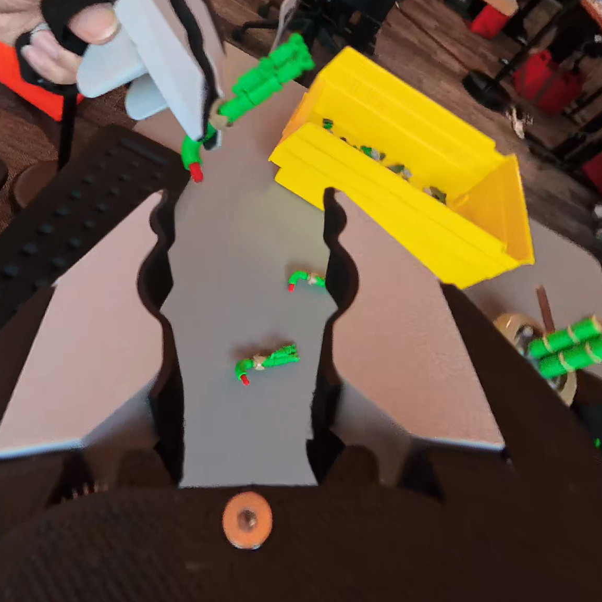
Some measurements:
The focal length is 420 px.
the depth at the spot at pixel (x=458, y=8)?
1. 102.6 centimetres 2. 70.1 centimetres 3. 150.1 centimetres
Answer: 3. 150.1 centimetres
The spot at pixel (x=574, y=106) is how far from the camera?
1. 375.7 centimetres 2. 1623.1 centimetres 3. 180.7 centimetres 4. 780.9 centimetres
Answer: 1. 375.7 centimetres
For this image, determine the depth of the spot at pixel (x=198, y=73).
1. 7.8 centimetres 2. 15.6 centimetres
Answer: 2. 15.6 centimetres
